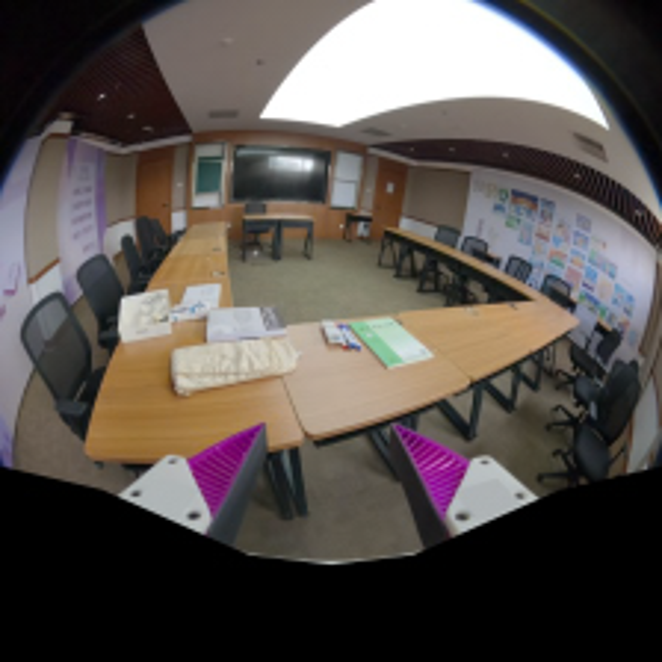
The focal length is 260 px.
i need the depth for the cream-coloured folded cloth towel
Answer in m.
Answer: 0.69 m
